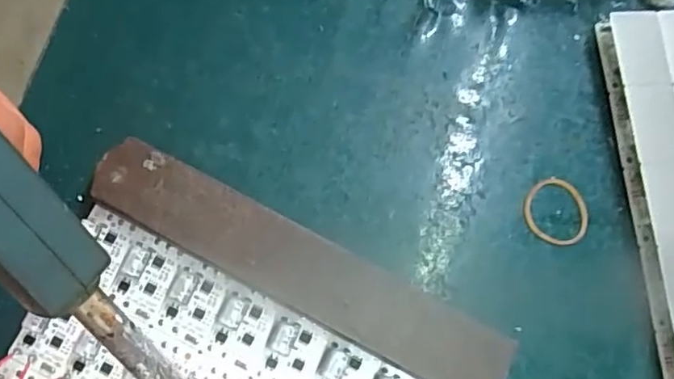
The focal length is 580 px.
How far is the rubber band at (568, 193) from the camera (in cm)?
28.2
